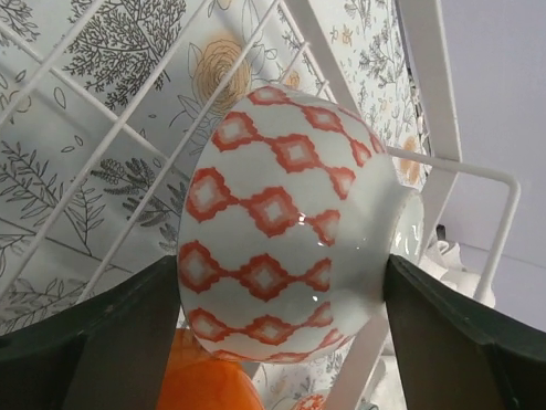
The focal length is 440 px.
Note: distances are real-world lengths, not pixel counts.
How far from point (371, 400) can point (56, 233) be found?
47.1cm

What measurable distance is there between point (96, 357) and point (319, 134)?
97mm

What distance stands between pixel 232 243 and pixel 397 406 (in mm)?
537

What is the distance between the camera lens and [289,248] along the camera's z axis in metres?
0.133

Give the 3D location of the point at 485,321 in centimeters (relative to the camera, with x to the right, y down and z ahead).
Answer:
(4.3, 2.3, 8.6)

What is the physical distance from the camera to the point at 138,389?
107mm

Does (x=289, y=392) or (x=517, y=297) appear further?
(x=517, y=297)

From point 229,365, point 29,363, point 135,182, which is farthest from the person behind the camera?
point 135,182

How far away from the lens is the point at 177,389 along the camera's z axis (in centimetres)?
14.8

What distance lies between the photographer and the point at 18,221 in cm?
16.4

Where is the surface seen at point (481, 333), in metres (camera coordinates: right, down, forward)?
(0.039, 0.024, 0.079)

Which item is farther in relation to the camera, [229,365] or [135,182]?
[135,182]

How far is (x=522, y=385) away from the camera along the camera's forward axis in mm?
60

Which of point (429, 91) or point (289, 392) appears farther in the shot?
point (289, 392)

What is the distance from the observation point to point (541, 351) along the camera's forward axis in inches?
2.58

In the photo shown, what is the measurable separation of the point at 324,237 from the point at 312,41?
103 mm

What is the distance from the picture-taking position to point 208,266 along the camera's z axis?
136 mm

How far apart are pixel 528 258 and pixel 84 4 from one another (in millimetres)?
665

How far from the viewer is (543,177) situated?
48.2 cm

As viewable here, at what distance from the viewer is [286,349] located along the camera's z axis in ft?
0.483

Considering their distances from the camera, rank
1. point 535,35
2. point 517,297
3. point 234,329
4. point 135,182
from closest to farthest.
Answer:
point 234,329 → point 135,182 → point 535,35 → point 517,297

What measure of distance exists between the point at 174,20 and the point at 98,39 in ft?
0.125

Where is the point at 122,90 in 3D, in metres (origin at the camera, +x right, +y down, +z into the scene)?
(-0.063, -0.048, 0.183)
